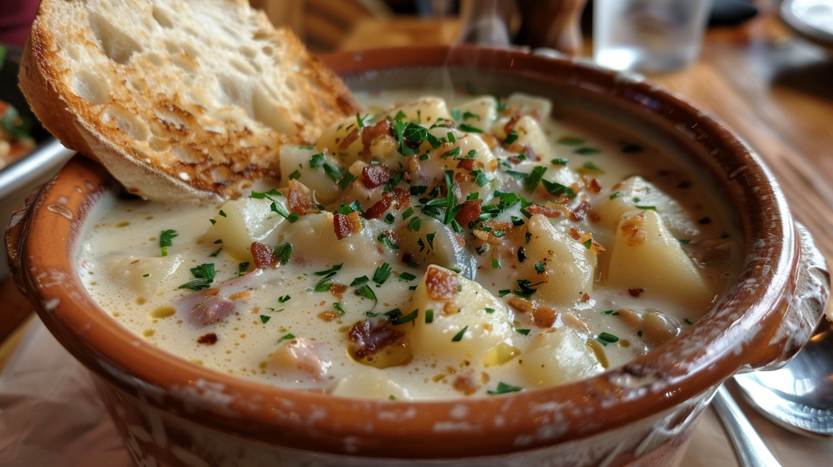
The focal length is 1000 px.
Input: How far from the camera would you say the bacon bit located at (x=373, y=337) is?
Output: 17.7 centimeters
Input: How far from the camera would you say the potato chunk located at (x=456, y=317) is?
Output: 17.4 centimeters
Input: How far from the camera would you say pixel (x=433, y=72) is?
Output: 27.4 centimeters
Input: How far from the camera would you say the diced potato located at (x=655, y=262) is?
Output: 19.3 centimeters
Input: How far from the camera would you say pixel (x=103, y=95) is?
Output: 20.5 centimeters
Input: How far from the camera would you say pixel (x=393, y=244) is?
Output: 19.7 centimeters
